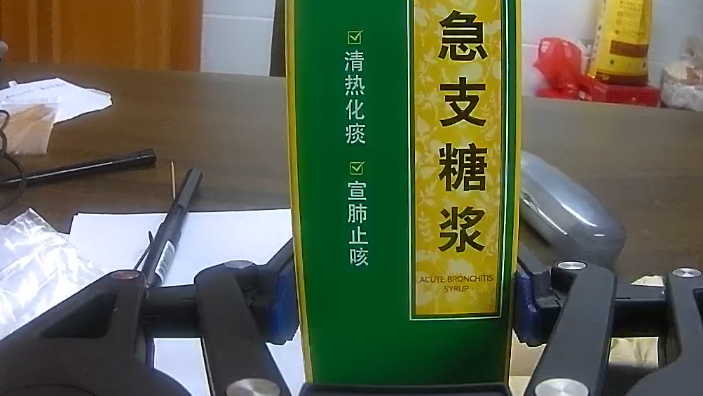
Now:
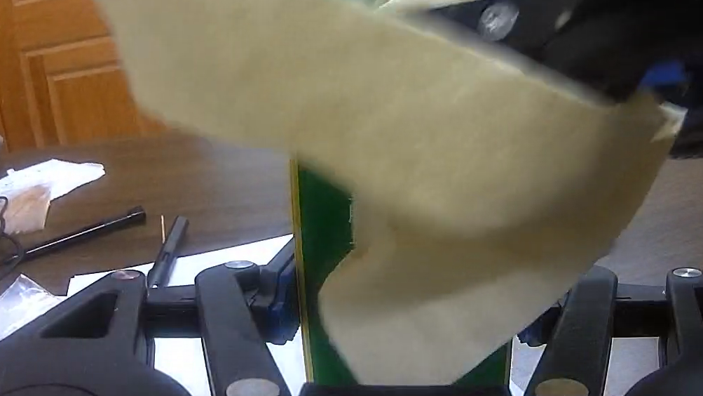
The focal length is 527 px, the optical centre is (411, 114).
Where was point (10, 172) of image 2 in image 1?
[12, 84]
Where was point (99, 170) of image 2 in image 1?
[107, 99]
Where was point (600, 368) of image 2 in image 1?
on the gripper
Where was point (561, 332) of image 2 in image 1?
on the gripper
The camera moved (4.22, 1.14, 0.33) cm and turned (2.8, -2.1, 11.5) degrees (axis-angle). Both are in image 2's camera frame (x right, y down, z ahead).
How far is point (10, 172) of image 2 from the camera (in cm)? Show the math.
In image 1: (12, 84)
Lens distortion: too large to triangulate
Depth ≈ 49.2 cm
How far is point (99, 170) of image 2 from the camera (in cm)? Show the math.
In image 1: (107, 99)
Lens distortion: too large to triangulate
Depth ≈ 50.4 cm
